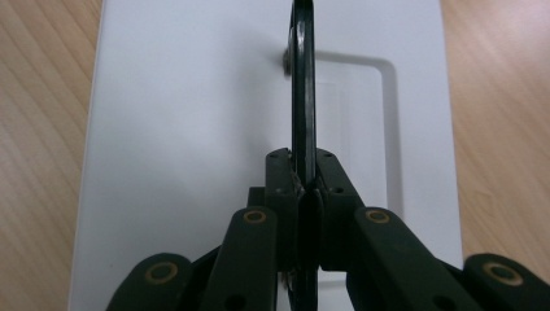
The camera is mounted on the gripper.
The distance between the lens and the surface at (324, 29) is 18 centimeters.
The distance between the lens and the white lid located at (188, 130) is 15 centimeters.
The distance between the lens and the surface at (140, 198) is 15 centimeters.
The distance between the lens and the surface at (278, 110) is 17 centimeters.
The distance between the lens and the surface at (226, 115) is 16 centimeters.
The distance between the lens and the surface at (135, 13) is 15 centimeters.
